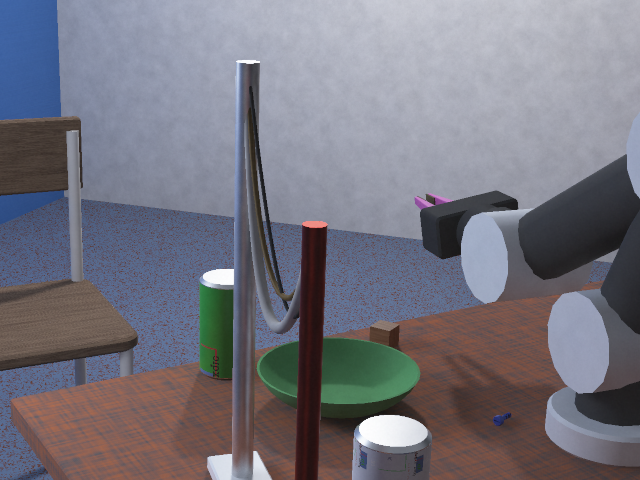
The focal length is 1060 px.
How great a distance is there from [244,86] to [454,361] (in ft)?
1.89

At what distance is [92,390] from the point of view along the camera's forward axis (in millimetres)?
1230

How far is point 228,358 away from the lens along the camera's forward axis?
1.26 meters

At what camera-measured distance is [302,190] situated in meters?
4.65

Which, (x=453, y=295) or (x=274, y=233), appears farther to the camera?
(x=274, y=233)

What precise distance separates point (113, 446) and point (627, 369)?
1.756 feet

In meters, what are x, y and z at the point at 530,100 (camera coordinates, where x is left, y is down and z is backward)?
(-0.846, -0.561, -4.243)

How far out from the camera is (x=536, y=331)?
1.46 meters

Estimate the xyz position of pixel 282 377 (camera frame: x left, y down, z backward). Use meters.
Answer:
(0.044, 0.162, -1.246)

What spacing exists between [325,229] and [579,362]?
1.514 ft

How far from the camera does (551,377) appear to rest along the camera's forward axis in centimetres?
130.9

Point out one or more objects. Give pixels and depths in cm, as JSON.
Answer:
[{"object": "bowl", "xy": [344, 376], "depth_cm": 127.6}]

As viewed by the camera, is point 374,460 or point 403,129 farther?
point 403,129

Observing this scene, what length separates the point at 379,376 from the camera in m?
1.26

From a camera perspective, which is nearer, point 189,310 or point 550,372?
point 550,372

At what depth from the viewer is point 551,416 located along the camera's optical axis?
3.736 feet

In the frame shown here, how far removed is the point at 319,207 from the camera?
182.86 inches

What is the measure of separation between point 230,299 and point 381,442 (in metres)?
0.41
